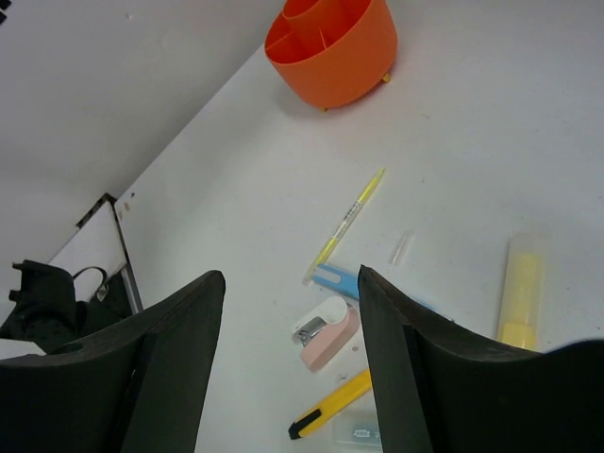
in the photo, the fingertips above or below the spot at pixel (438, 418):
above
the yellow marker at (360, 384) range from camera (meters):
0.30
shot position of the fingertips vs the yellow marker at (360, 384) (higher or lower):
higher
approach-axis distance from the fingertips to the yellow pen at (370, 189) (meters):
0.20
